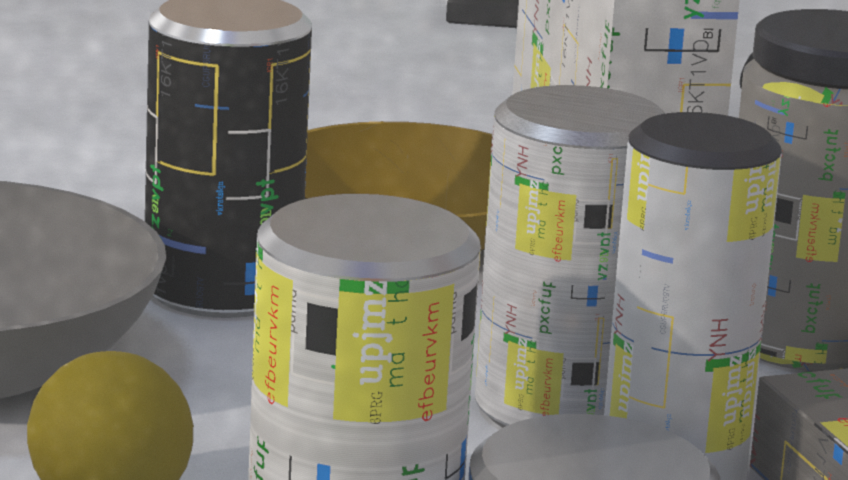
Straight-line distance, the point at (460,475) to the can seen at (694,280): 10 cm.
Straight-line distance, the point at (234,145) to the point at (442,166): 19 cm.
Straight-line distance, the point at (577,310) to the point at (668,98): 19 cm.
Straight-line distance, the point at (443,152) to the point at (375,265): 39 cm.
The scene depth at the point at (668,98) is 113 cm.
From the lens, the can seen at (694,280) is about 90 cm away.
From where the picture was taken, the point at (442,166) is about 123 cm away.
The scene depth at the point at (375,265) is 84 cm.
